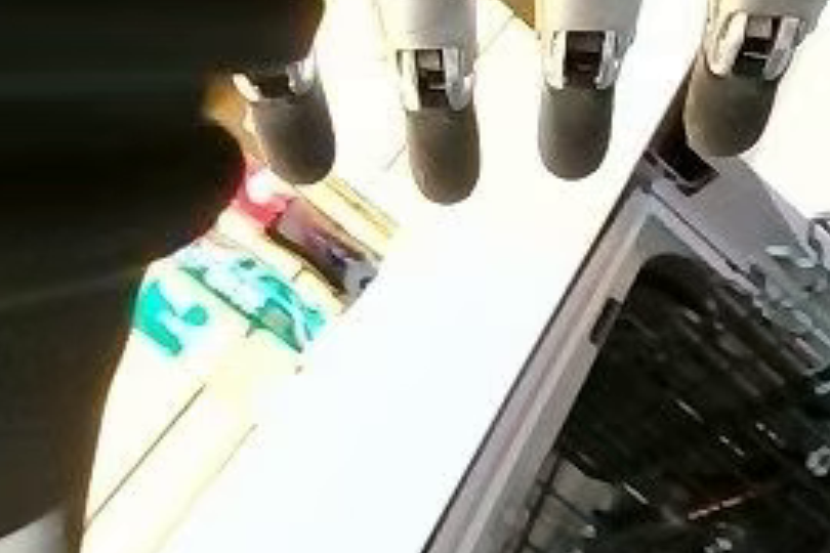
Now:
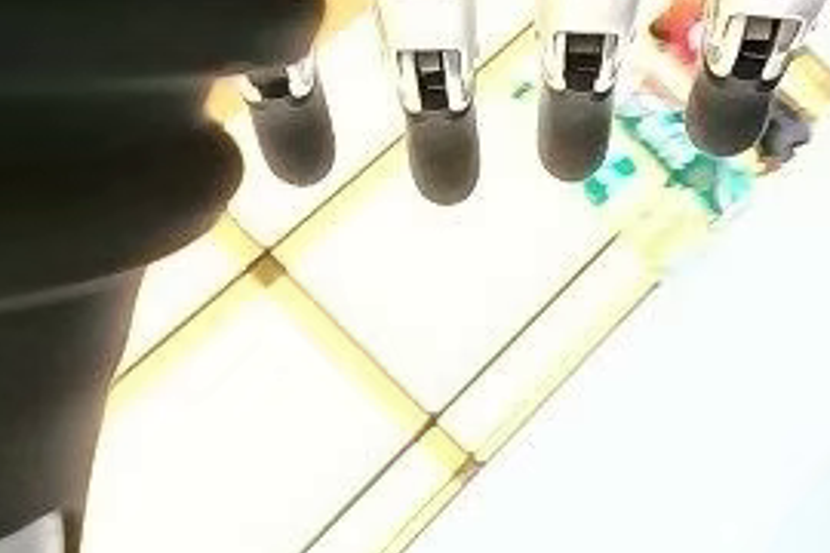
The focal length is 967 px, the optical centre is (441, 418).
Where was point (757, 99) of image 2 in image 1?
on the gripper
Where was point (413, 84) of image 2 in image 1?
on the gripper
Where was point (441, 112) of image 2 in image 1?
on the gripper
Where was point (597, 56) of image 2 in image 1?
on the gripper
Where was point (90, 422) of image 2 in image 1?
on the gripper
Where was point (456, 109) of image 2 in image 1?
on the gripper
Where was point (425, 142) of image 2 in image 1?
on the gripper
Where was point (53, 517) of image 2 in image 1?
on the gripper
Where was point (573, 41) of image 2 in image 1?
on the gripper
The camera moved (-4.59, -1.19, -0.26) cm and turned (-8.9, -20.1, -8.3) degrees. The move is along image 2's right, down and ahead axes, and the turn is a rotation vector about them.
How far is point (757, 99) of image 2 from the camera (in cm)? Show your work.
In image 1: it moves with the camera, so can't triangulate
Depth by eye ≈ 16.9 cm
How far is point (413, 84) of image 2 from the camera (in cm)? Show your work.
In image 1: it moves with the camera, so can't triangulate
Depth by eye ≈ 16.9 cm
